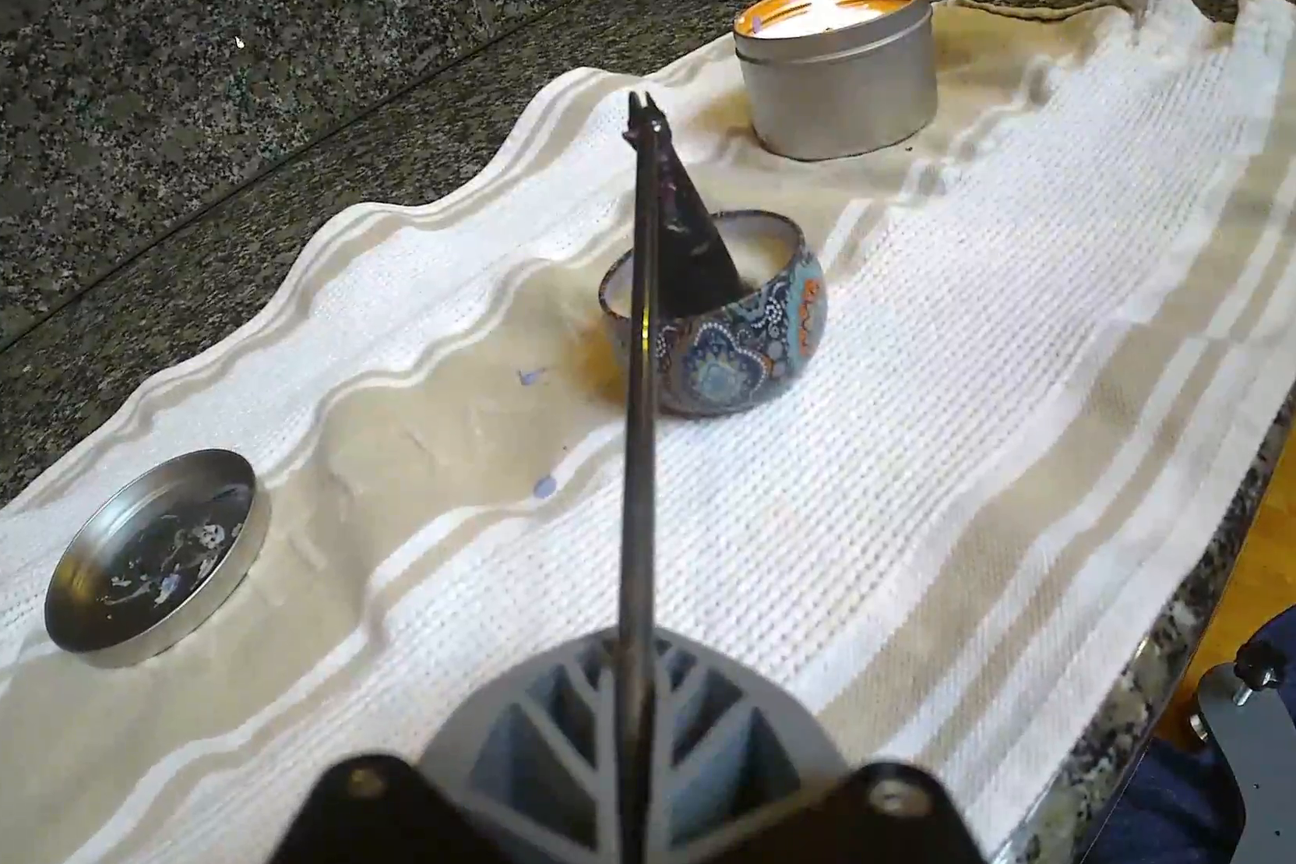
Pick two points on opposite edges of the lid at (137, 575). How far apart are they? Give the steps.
True size ≈ 8.1 cm
Edge pixels: (59, 645), (254, 472)
Size in the image = √((254 - 59)² + (645 - 472)²) = 261 px
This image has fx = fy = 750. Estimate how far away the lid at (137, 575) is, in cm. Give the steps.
Depth = focal length · true size / size in the image = 750 · 8.1 / 261 = 23.3 cm
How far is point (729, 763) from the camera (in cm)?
8.6
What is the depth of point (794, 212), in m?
0.27
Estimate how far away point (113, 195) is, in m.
0.49
